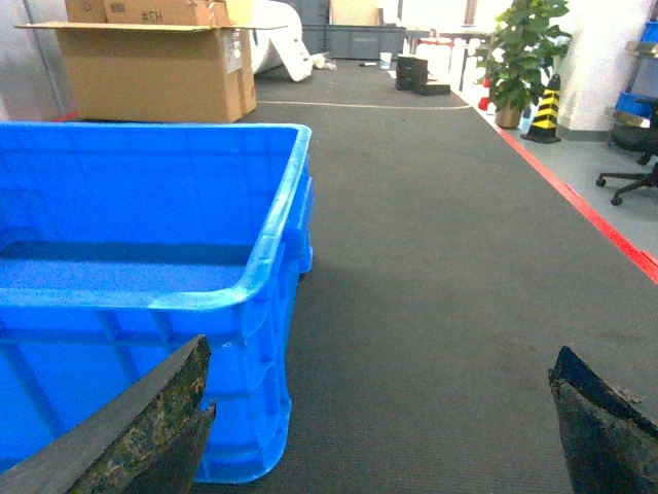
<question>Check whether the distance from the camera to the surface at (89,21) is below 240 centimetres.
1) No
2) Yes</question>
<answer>2</answer>
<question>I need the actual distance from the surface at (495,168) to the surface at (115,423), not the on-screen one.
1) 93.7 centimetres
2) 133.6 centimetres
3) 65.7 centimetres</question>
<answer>1</answer>
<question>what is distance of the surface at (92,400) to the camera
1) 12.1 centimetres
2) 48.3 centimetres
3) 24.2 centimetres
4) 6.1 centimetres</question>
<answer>3</answer>
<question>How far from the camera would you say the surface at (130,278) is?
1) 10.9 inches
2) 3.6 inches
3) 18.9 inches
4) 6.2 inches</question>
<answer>3</answer>
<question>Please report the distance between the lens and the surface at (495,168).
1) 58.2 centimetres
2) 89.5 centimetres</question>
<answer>2</answer>
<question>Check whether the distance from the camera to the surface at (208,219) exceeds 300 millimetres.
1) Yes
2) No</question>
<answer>1</answer>
